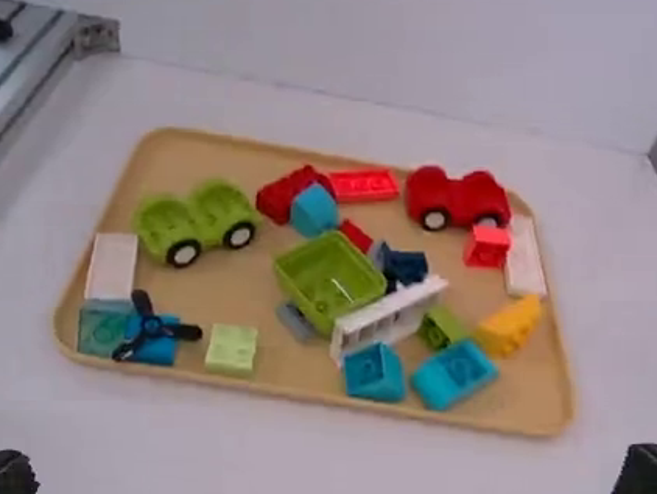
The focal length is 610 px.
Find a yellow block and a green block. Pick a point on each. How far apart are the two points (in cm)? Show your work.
Yellow block: at (502, 335), depth ≈ 45.2 cm
Green block: at (232, 343), depth ≈ 41.8 cm
Difference in the image plane ≈ 19.4 cm
Depth difference = 45.2 - 41.8 = 3.4 cm
Straight-line distance = √(difference in the image plane² + depth difference²) = √(19.4² + 3.4²) = 19.7 cm
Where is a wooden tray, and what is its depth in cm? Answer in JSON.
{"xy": [228, 289], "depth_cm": 47.4}
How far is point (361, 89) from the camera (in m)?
0.690
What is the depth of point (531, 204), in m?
0.619
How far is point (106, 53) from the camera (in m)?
0.678
